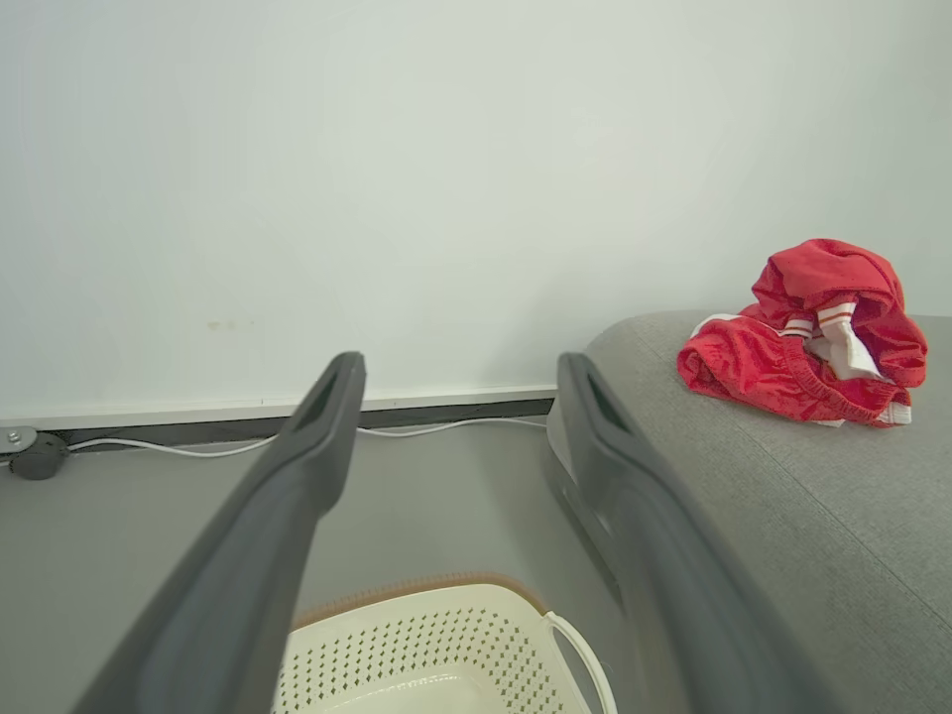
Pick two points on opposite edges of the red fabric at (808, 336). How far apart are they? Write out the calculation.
Physical size ≈ 16.9 cm
Endpoints: (787, 416), (835, 241)
Size in the image = √((835 − 787)² + (416 − 241)²) = 181 px
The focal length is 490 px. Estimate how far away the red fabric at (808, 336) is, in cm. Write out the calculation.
Distance = focal length × physical size ÷ size in the image = 490 × 16.9 ÷ 181 = 45.8 cm
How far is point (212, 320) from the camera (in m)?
0.568
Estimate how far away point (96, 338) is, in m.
0.529
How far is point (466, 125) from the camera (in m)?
0.533
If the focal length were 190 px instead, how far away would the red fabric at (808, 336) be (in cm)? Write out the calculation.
Distance = focal length × physical size ÷ size in the image = 190 × 16.9 ÷ 181 = 17.7 cm
